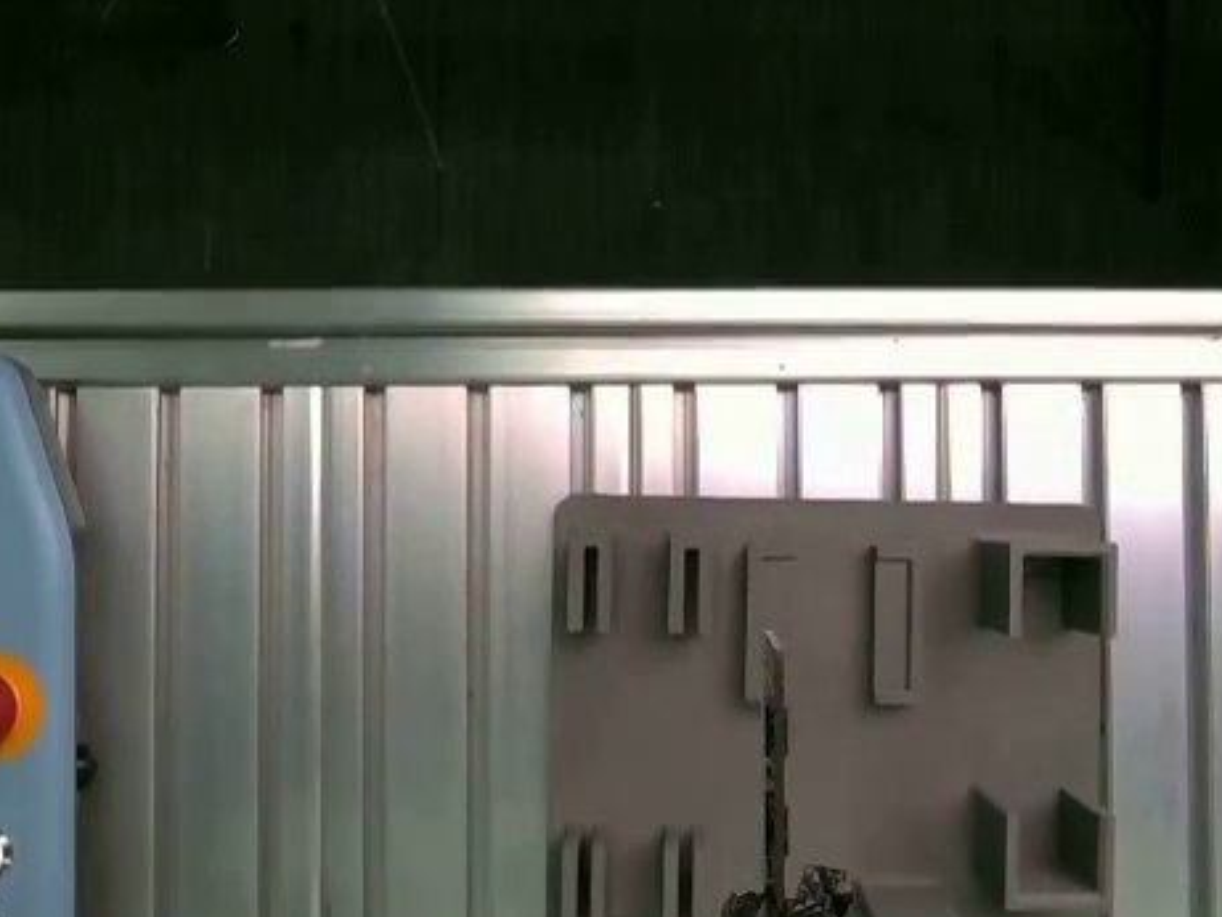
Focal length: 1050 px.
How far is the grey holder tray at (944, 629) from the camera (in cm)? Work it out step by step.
Physical span ≈ 20.7 cm
Opposite edges: (552, 765), (1101, 776)
Span in pixels = √((1101 − 552)² + (776 − 765)²) = 549 px
Depth = focal length × physical span / span in pixels = 1050 × 20.7 / 549 = 39.6 cm
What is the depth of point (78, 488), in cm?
39.6
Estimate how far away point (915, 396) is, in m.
0.405
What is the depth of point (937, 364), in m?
0.405
